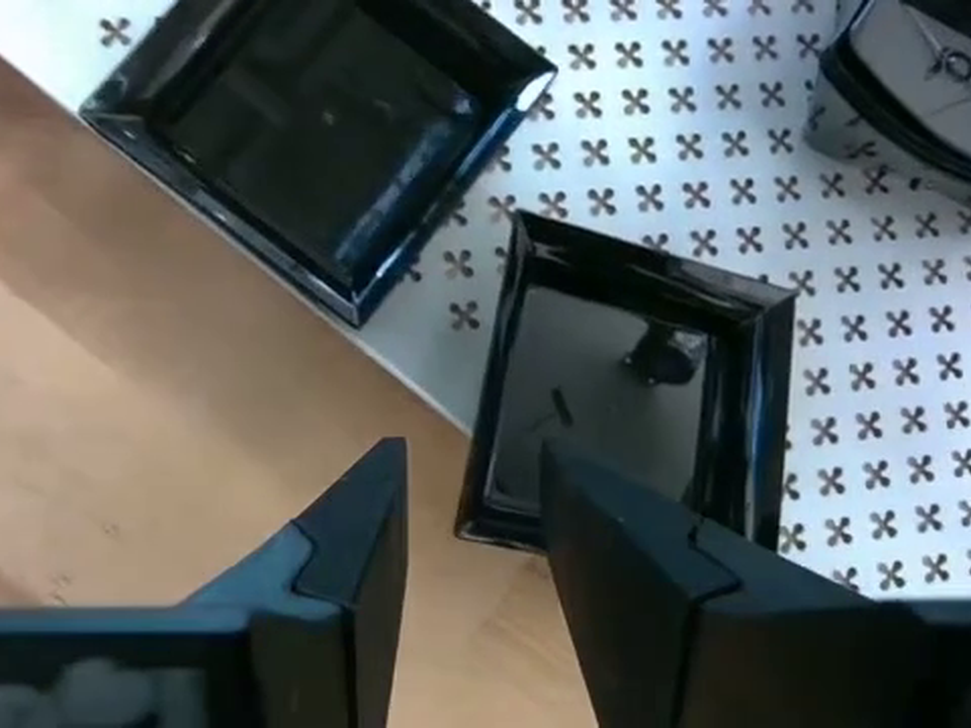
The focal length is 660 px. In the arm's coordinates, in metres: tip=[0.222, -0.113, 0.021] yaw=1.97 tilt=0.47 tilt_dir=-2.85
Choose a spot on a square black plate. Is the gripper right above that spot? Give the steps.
Square black plate: pixel (318, 114)
Where the gripper would land: (471, 465)
Error right in the picture ≈ -0.030 m
Error up in the picture ≈ 0.069 m
Picture right, in the arm's axes = (cos(yaw), sin(yaw)) = (cos(1.97), sin(1.97)) = (-0.389, 0.921)
Picture up, in the arm's axes = (-sin(yaw), cos(yaw)) = (-0.921, -0.389)
Move = error right * picture right + error up * picture up = -0.030 * (-0.389, 0.921) + 0.069 * (-0.921, -0.389) = (-0.052, -0.054) m
Goal = tip + move = (0.222, -0.113) + (-0.052, -0.054) = (0.170, -0.167) m
Length of the move = sqrt((-0.052)^2 + (-0.054)^2) = 0.075 m
Lined up (within 0.02 m)? 0.075 >= 0.02, so no
